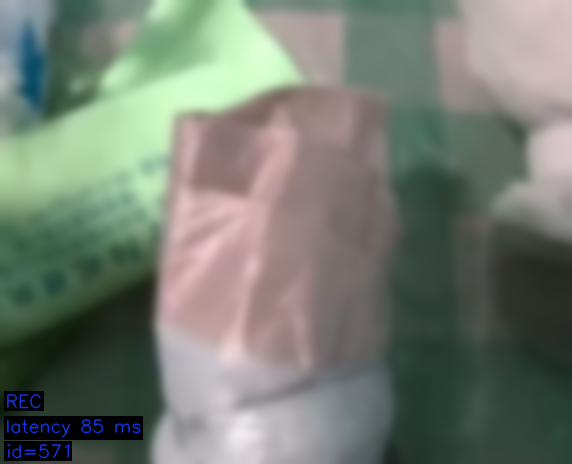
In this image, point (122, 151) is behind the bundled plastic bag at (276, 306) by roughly 5.9 centimetres.
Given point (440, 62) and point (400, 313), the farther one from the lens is point (440, 62).
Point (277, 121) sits 9.2 centimetres from the camera.
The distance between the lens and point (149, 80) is 15.4 centimetres.
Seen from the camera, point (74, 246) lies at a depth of 13.3 centimetres.
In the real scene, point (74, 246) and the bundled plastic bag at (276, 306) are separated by 7.6 centimetres, point to point.
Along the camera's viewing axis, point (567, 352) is 12.3 centimetres out.
